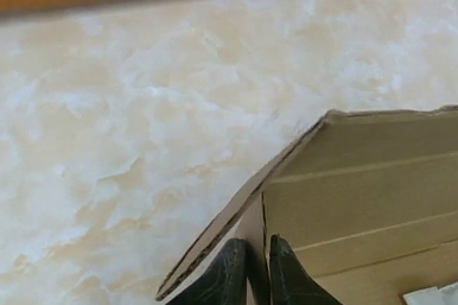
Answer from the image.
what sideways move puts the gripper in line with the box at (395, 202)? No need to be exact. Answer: 6 cm right
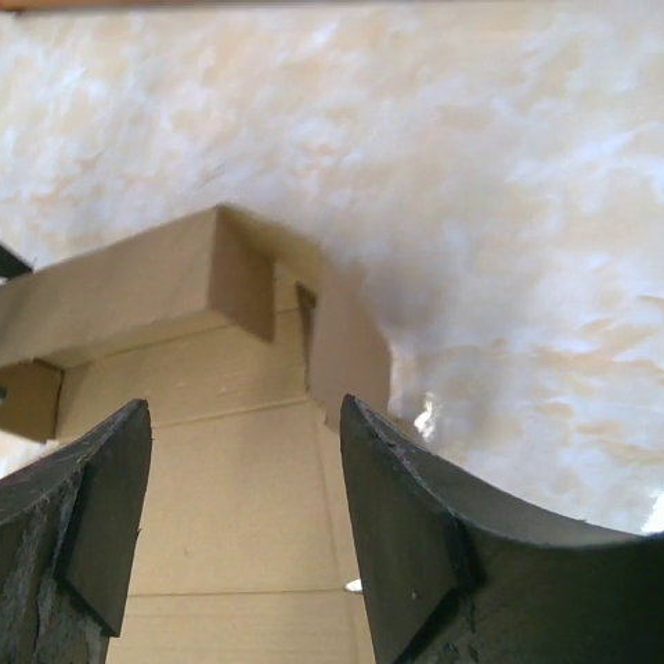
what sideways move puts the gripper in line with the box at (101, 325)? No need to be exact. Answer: 6 cm left
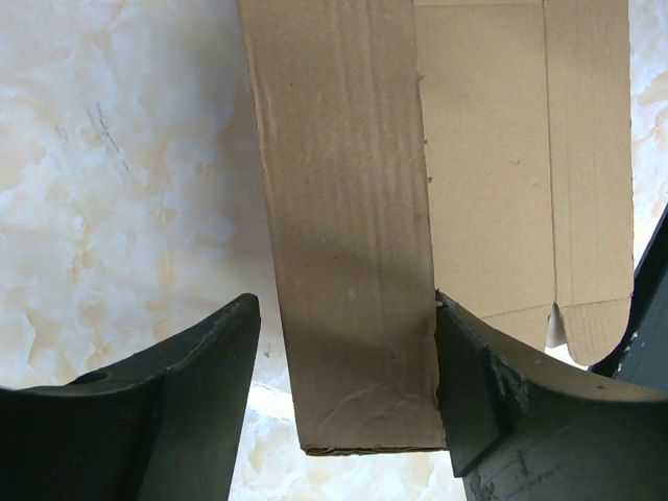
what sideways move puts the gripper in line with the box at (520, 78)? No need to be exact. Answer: 10 cm right
